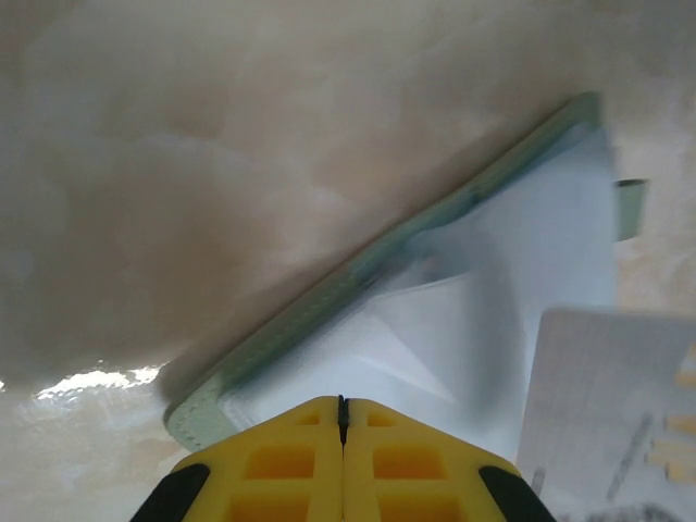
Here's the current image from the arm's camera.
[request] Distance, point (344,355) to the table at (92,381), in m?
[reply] It comes to 0.063 meters.
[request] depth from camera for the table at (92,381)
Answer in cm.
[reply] It's 9.4 centimeters away.
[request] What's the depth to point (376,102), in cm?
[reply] That's 10.5 centimeters.
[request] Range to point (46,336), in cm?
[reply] 8.6 centimeters.
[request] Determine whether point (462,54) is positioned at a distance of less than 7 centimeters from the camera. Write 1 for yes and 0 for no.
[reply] 0
